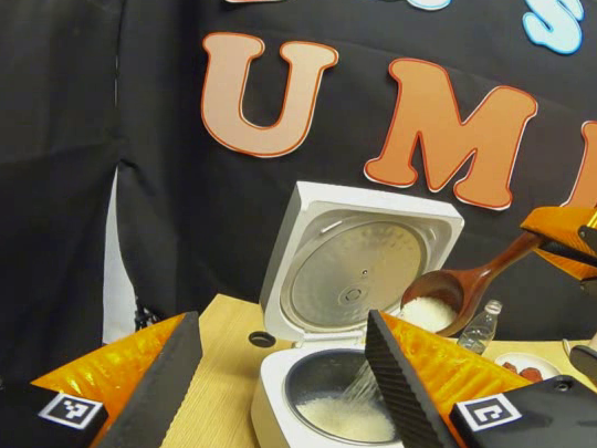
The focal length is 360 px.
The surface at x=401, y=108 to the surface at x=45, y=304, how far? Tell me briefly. Close to 998 millimetres.
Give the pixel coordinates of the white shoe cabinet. No white shoe cabinet in view, so I can't say.
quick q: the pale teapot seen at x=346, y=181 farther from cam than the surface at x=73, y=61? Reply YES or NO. I can't answer that: there isn't a pale teapot in the photo.
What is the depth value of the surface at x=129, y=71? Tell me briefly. Roughly 755 millimetres.
